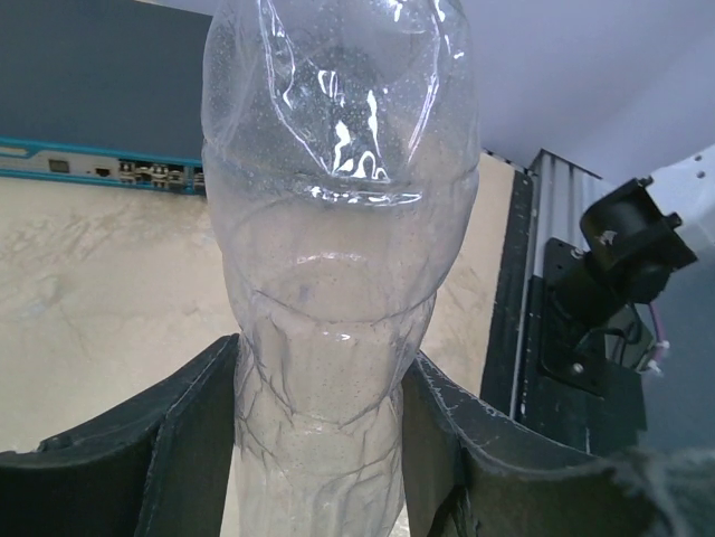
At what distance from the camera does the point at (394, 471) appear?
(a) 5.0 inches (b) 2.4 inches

a

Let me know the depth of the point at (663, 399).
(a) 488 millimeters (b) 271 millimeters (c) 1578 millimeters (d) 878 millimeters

a

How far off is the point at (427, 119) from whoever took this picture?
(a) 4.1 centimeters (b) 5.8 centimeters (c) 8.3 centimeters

c

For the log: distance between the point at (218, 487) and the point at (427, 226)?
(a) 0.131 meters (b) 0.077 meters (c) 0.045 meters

b

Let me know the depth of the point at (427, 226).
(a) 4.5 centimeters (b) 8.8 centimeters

b

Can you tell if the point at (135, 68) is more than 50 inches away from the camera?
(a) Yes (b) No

b

